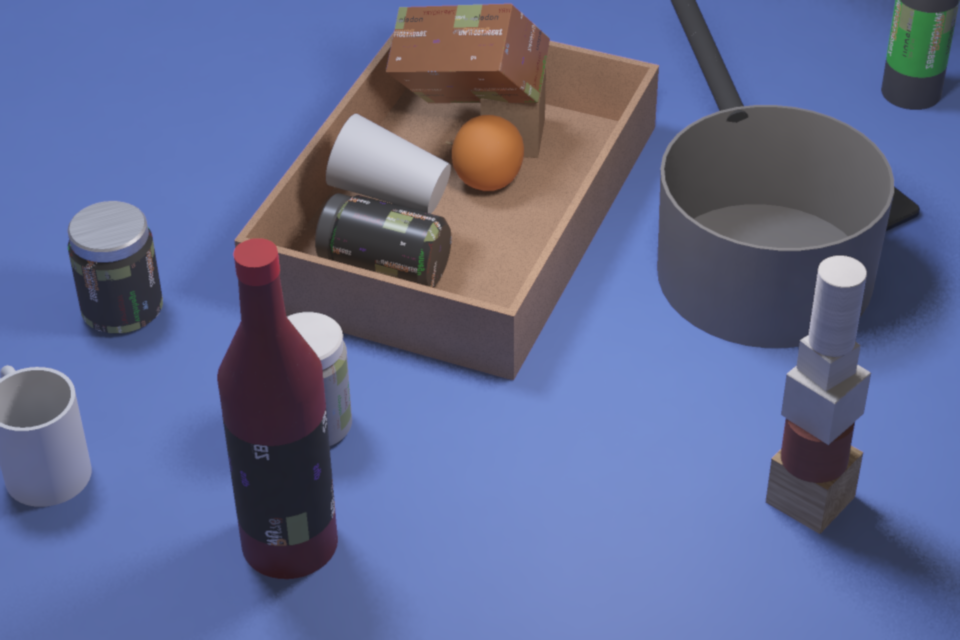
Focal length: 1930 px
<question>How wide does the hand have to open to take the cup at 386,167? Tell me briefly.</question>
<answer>It's about 0.2 feet across.</answer>
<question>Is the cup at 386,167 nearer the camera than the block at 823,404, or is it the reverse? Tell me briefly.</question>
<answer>The block is in front.</answer>
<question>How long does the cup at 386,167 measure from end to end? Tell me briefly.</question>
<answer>About 0.3 feet, I think.</answer>
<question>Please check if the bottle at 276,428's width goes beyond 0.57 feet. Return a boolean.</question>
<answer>false</answer>
